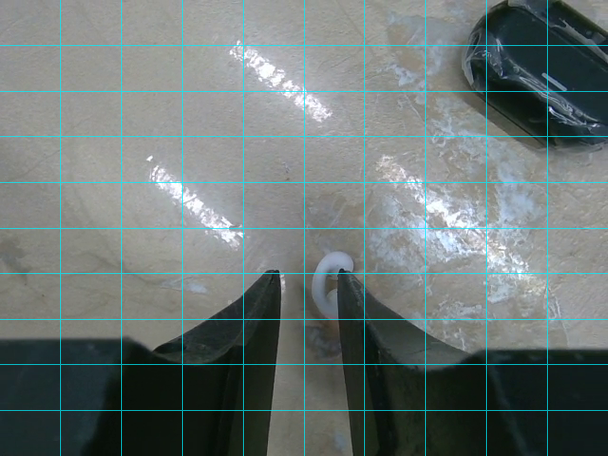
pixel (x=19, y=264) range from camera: 18.5 cm
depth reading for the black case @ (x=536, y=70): 12.7 cm
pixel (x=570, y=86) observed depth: 12.6 cm
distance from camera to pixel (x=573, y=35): 12.5 cm
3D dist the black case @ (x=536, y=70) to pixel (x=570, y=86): 1.3 cm
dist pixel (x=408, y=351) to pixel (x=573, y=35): 12.6 cm
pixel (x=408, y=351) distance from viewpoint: 7.1 cm
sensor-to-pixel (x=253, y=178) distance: 16.7 cm
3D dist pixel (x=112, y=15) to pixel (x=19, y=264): 12.9 cm
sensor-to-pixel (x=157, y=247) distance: 17.5 cm
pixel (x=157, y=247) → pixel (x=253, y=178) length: 5.7 cm
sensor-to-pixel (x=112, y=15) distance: 17.0 cm
